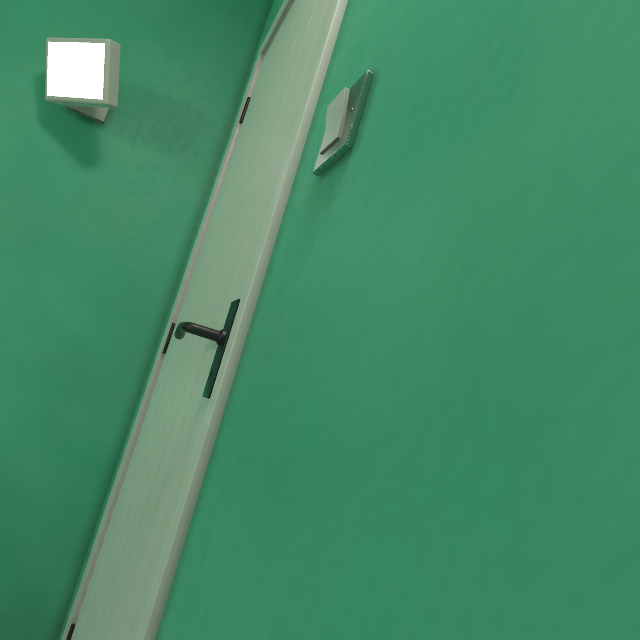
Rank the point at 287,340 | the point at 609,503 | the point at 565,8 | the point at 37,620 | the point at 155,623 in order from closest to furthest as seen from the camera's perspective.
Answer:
the point at 609,503, the point at 565,8, the point at 287,340, the point at 155,623, the point at 37,620

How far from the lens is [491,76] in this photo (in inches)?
11.60

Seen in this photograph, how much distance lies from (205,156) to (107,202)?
0.38 meters

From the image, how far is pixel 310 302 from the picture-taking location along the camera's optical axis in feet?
1.48

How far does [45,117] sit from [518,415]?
1.82 metres

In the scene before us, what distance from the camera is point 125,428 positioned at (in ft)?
5.30

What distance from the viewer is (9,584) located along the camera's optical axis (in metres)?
1.46

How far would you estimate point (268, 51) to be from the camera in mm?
1515

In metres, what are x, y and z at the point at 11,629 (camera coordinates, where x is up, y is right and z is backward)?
(-0.905, -0.902, -1.453)

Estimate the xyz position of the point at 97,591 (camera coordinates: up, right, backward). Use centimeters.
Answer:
(-59.6, -48.9, -109.2)

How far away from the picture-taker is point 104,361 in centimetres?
160.7

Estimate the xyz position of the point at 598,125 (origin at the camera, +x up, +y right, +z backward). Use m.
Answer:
(0.081, 0.115, -0.206)

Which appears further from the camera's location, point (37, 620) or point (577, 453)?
point (37, 620)

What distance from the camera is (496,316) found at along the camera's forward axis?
0.22 meters

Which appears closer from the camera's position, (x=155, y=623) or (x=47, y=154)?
(x=155, y=623)

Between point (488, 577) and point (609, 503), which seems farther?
point (488, 577)

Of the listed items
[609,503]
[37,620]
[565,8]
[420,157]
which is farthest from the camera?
[37,620]

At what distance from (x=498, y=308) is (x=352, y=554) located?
151mm

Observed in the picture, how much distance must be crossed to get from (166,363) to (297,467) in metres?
1.01

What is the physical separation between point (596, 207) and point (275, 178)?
647mm

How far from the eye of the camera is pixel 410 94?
1.303 ft

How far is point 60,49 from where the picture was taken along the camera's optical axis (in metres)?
1.47

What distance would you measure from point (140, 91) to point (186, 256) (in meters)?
0.59
